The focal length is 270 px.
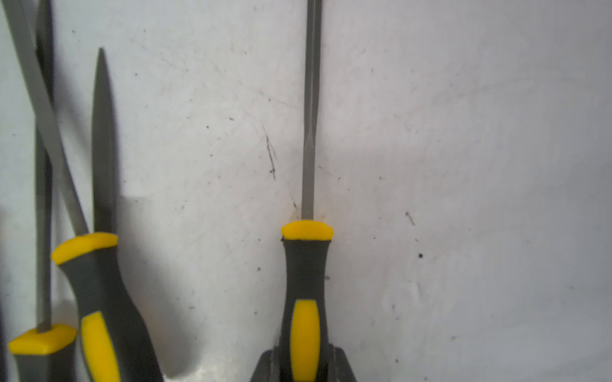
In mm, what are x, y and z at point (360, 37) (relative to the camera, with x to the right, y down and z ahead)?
(19, -49, 97)

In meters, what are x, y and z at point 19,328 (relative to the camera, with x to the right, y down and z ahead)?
(-0.106, 0.048, 0.097)

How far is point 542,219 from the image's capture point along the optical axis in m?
0.093

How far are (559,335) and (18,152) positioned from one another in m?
0.201

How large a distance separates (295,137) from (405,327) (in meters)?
0.073

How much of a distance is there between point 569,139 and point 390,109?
0.061 meters

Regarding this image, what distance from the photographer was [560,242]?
9.2 cm

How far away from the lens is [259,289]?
95mm

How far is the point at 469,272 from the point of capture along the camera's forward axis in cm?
9.3

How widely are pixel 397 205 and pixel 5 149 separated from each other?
142 mm

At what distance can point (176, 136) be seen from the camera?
97 mm

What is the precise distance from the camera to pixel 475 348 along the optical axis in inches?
3.63

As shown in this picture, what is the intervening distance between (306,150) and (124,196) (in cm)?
6.6

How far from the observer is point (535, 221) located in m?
0.093

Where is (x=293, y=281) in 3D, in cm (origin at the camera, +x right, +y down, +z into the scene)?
(-0.4, 2.6, 8.2)

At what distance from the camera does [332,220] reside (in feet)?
0.312

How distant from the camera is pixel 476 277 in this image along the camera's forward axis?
0.305 ft

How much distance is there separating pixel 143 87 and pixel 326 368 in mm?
105
